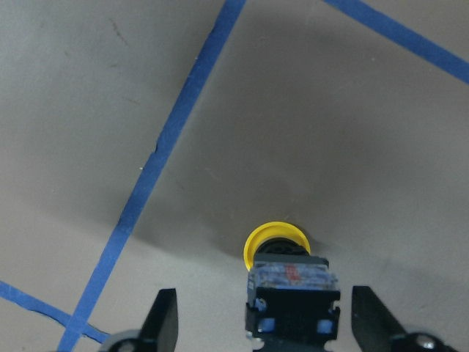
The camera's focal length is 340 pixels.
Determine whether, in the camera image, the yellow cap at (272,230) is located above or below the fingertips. above
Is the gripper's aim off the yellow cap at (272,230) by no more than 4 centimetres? yes
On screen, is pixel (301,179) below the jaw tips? no
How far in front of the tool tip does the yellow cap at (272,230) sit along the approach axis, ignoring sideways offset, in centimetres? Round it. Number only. 4
